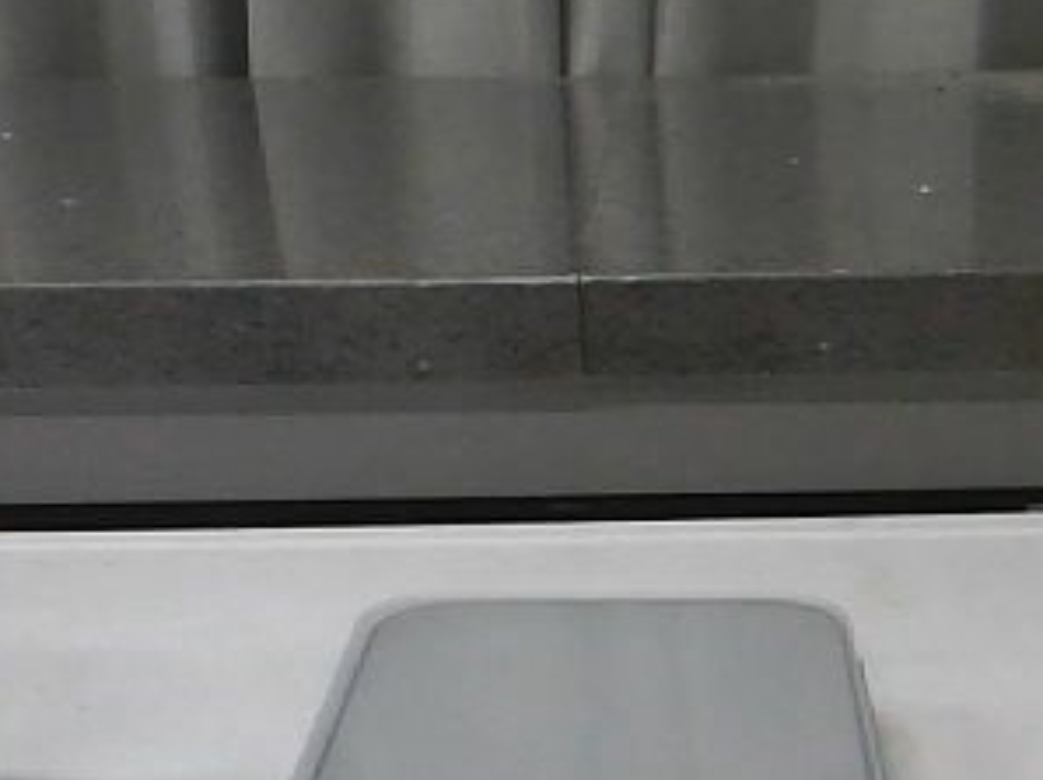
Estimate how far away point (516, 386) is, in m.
0.651
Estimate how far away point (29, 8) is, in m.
1.199
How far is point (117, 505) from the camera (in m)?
0.671
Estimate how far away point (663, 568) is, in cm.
62.6
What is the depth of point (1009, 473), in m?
0.672
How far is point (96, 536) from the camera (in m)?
0.650
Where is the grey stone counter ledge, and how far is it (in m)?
(873, 222), 1.291 m
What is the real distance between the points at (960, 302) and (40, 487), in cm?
35.9
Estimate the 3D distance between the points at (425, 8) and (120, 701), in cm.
83.6
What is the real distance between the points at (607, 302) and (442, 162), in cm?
67.7
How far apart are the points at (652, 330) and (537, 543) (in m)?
0.090
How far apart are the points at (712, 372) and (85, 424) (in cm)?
24.1
